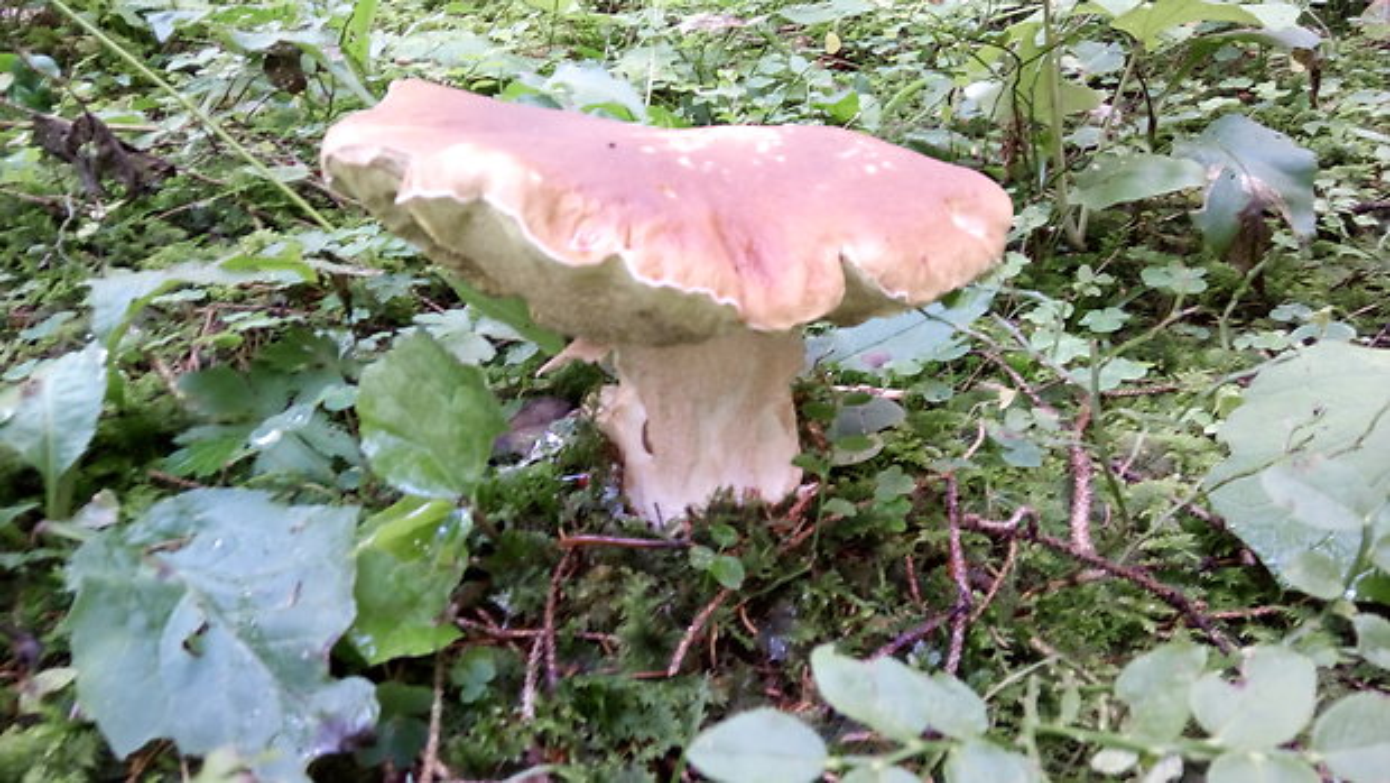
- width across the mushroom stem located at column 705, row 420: 46 millimeters
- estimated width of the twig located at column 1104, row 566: 3 millimeters
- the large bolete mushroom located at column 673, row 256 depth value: 280 millimeters
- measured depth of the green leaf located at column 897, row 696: 241 millimeters
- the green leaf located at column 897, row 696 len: 33 millimeters
